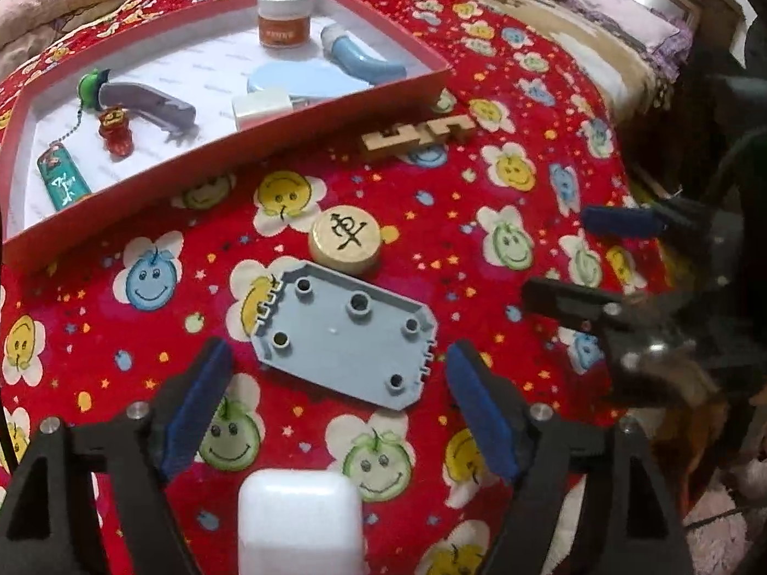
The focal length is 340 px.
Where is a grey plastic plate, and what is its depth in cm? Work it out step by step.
Pixel: (345, 336)
Endpoints: (260, 303), (427, 365)
Apparent span = √((427 − 260)² + (365 − 303)²) = 178 px
True span ≈ 6.9 cm
Depth = focal length × true span / apparent span = 340 × 6.9 / 178 = 13.2 cm
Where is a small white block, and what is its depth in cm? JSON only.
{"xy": [262, 110], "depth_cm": 14.9}
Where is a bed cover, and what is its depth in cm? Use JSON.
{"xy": [405, 185], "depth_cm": 16.9}
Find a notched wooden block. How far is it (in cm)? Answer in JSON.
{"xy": [417, 133], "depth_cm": 17.4}
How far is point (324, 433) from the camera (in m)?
0.112
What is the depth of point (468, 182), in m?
0.176
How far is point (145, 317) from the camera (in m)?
0.125
